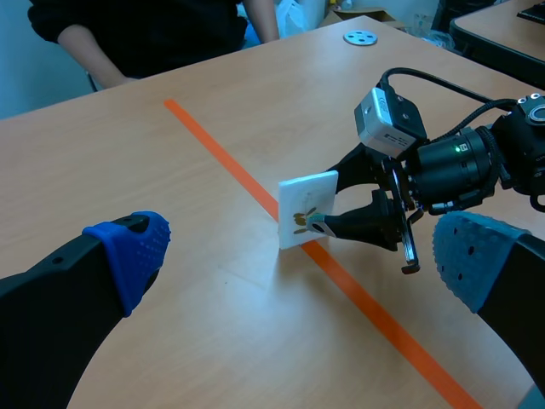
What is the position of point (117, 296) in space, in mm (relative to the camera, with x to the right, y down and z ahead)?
(-44, 24, 94)

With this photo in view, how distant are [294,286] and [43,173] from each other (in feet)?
1.21

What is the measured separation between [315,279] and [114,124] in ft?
1.28

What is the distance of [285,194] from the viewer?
322 mm

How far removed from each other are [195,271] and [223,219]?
74 mm

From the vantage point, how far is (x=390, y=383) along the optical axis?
0.29m

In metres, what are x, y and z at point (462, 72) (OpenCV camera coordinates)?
(0.369, -0.272, 0.653)

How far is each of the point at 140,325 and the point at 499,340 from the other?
34.1 centimetres

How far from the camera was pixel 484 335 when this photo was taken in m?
0.32

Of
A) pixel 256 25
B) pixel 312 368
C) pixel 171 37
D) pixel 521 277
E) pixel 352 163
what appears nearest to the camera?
pixel 521 277

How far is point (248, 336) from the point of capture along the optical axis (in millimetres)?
313

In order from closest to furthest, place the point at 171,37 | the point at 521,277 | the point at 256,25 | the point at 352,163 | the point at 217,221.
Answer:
the point at 521,277 < the point at 352,163 < the point at 217,221 < the point at 171,37 < the point at 256,25

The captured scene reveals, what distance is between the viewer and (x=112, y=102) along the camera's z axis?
0.55 metres

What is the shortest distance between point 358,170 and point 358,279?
113 millimetres

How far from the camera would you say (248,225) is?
0.40 metres

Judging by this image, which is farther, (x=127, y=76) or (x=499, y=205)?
(x=127, y=76)

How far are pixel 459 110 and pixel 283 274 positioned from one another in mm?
445

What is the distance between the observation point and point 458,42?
2.759ft

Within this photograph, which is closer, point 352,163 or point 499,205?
point 352,163

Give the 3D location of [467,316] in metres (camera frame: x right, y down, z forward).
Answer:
(0.190, 0.105, 0.328)

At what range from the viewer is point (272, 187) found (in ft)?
1.43

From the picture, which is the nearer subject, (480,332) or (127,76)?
(480,332)

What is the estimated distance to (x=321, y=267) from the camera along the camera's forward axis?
360 millimetres
